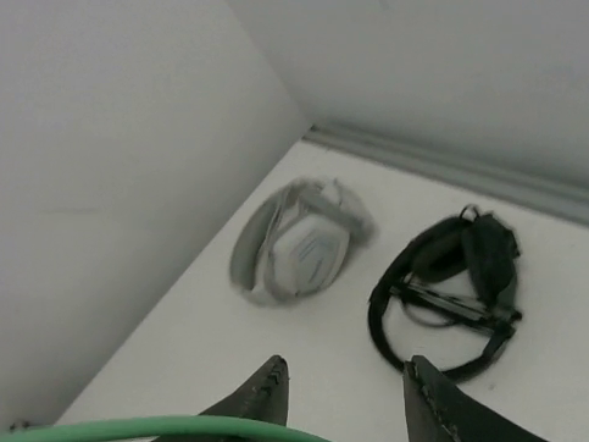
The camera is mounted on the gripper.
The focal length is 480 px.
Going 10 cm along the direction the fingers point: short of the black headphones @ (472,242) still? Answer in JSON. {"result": true}
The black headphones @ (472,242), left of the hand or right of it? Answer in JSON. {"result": "right"}
